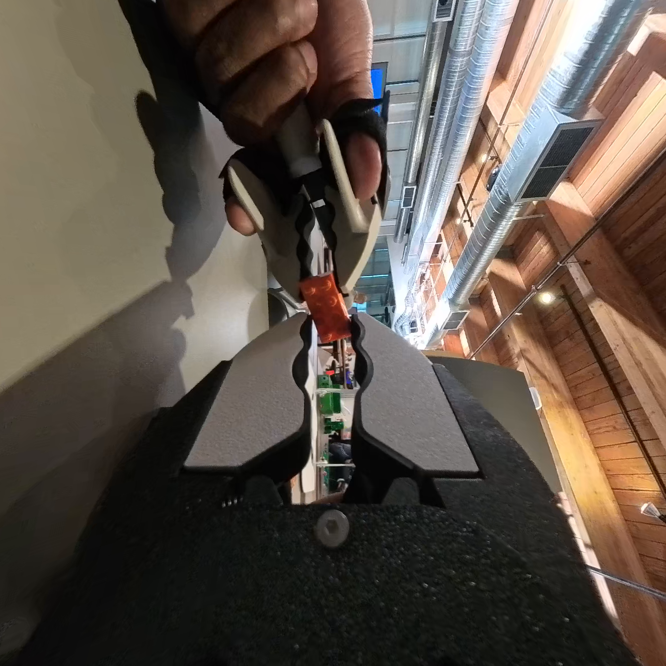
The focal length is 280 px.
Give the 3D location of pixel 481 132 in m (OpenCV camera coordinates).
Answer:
(2.382, -3.224, 4.489)

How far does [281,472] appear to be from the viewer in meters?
0.071

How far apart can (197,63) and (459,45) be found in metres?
5.547

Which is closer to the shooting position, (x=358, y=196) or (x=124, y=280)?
(x=124, y=280)

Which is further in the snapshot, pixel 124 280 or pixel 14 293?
pixel 124 280

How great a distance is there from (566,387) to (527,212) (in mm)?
2209

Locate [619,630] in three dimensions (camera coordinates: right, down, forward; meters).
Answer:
(2.556, 2.648, 2.491)

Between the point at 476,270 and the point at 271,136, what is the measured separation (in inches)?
170.68

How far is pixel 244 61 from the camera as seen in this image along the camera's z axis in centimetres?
12.6

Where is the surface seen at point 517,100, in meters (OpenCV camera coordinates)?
(2.380, -3.012, 3.614)

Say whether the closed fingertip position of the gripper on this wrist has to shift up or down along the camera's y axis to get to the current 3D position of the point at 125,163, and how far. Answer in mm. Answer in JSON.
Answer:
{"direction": "up", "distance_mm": 57}

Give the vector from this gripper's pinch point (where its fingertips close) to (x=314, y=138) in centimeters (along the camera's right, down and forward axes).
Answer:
(-1.0, -10.3, 1.5)

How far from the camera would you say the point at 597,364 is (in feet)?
9.773

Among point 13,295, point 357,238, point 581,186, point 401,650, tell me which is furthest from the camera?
point 581,186

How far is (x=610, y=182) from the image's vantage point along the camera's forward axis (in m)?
2.677

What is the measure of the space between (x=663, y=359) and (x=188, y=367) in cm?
336.8

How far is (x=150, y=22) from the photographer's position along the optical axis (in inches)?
5.03

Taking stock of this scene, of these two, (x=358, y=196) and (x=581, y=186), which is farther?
(x=581, y=186)

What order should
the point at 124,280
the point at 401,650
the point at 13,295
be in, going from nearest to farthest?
the point at 401,650, the point at 13,295, the point at 124,280

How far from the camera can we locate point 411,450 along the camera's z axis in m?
0.068

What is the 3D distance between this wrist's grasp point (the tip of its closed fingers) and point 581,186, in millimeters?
4197

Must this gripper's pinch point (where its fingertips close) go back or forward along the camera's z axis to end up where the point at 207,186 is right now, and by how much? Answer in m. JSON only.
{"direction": "forward", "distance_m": 0.030}

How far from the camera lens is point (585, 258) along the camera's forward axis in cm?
266.8

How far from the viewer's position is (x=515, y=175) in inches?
105.53

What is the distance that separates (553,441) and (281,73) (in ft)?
13.205

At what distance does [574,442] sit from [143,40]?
4.283 meters

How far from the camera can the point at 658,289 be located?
236.5 cm
